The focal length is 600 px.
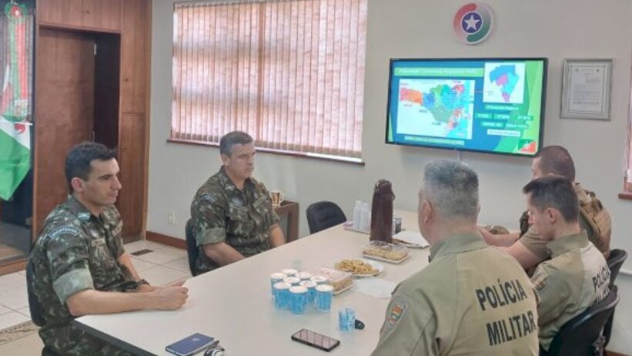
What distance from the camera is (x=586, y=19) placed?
12.4ft

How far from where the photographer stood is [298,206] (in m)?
5.21

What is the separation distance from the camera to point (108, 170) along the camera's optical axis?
2516mm

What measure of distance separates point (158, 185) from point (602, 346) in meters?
4.80

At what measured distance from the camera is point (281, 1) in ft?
17.0

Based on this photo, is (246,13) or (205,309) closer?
(205,309)

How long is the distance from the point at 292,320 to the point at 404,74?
2.68 metres

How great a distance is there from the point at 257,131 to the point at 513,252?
127 inches

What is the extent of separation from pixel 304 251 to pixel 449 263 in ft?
5.55

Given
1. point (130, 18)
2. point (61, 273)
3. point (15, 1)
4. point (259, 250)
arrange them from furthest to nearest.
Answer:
point (130, 18), point (15, 1), point (259, 250), point (61, 273)

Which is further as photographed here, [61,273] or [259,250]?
[259,250]

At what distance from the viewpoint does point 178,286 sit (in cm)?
244

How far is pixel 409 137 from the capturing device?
4453mm

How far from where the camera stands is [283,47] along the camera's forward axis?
523cm

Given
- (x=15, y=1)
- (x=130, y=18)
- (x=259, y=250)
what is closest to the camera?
(x=259, y=250)

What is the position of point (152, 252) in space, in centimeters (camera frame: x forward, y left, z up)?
(591, 162, -73)

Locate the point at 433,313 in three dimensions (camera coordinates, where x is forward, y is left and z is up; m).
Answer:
(1.46, -0.29, -0.33)

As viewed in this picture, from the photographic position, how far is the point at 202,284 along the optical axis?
8.42 ft

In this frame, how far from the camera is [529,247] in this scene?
107 inches

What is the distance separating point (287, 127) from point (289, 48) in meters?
0.68

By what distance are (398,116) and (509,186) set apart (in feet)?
3.15

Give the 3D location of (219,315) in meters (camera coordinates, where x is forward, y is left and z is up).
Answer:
(2.23, 0.36, -0.51)

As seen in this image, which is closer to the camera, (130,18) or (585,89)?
(585,89)
